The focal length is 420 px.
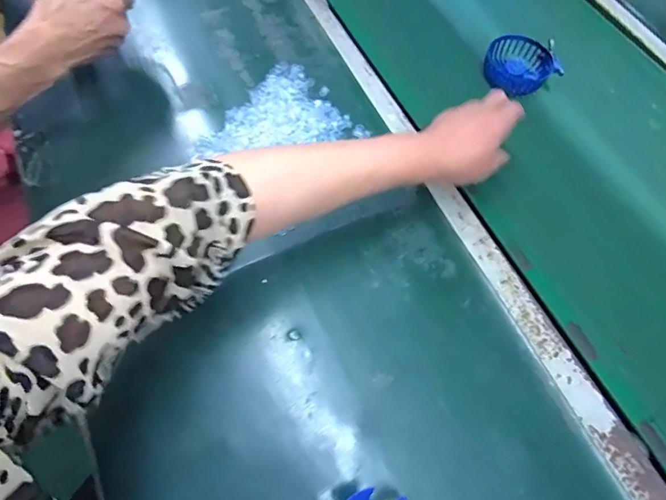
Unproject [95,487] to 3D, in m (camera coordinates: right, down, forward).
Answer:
(-0.182, 0.182, 0.326)

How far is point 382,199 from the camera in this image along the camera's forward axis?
1.571 ft

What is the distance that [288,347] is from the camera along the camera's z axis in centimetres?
40.8

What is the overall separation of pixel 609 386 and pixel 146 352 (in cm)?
44.4

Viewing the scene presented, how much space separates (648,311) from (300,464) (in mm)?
409

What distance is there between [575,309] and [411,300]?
18.8 centimetres

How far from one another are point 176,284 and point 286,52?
1.333 ft

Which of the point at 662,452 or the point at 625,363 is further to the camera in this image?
the point at 625,363

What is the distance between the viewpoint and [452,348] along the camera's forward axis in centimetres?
41.1

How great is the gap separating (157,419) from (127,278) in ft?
0.605

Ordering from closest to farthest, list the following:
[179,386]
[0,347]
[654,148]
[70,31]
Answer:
1. [0,347]
2. [179,386]
3. [70,31]
4. [654,148]

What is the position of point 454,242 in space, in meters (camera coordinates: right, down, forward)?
(0.131, -0.008, 0.457)

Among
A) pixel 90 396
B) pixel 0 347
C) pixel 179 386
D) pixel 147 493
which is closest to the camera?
pixel 0 347

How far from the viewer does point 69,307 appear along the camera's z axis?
220 millimetres

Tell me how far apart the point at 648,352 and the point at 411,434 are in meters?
0.274

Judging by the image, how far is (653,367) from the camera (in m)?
0.435

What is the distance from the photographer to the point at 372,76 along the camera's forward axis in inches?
22.55

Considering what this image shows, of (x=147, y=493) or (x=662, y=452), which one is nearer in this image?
(x=147, y=493)

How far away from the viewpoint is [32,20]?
40.4cm

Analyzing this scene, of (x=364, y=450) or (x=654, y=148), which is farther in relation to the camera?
(x=654, y=148)

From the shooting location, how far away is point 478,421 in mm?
381

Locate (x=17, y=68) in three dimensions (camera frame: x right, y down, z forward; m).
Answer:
(-0.302, -0.173, 0.405)

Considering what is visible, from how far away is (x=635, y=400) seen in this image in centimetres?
40.9
